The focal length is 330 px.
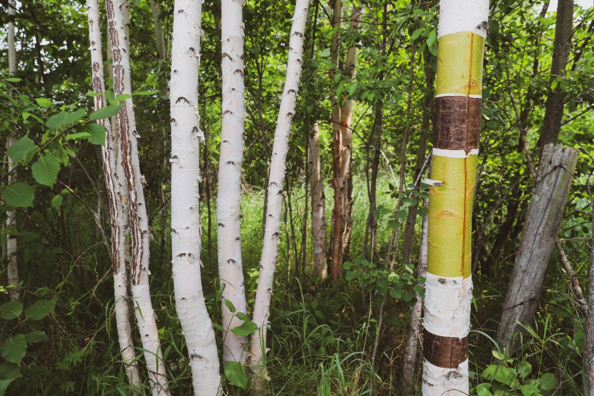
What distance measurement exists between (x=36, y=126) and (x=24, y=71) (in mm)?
1780

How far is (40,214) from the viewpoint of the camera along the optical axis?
4078 millimetres

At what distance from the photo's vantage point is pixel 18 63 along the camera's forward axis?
301 centimetres

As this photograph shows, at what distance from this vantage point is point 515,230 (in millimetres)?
3371

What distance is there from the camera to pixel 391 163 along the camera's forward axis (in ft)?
13.8

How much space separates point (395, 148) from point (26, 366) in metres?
3.90

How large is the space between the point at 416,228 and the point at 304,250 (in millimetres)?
2496

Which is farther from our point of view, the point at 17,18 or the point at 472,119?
the point at 17,18

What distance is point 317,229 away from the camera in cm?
355

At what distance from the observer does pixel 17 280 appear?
102 inches

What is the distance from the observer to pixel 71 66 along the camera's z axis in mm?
2891

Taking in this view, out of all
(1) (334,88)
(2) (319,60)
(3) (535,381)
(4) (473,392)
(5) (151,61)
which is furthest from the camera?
(5) (151,61)

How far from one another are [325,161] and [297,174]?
4.51 ft

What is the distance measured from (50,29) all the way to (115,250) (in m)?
2.04

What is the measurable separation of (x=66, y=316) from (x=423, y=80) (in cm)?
369

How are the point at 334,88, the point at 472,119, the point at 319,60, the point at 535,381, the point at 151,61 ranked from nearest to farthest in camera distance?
1. the point at 472,119
2. the point at 535,381
3. the point at 319,60
4. the point at 334,88
5. the point at 151,61

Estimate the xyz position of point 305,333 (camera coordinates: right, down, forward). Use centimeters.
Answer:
(6, 91, 226)

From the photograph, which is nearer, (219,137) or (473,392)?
(473,392)

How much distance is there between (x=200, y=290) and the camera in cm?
162

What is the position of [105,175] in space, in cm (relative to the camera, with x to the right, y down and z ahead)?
(-105, -12, 183)

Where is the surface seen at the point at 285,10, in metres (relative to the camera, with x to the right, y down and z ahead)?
(-0.10, -1.61, 2.87)

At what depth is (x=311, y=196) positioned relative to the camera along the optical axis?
3553mm

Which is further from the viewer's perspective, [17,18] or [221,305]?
[17,18]
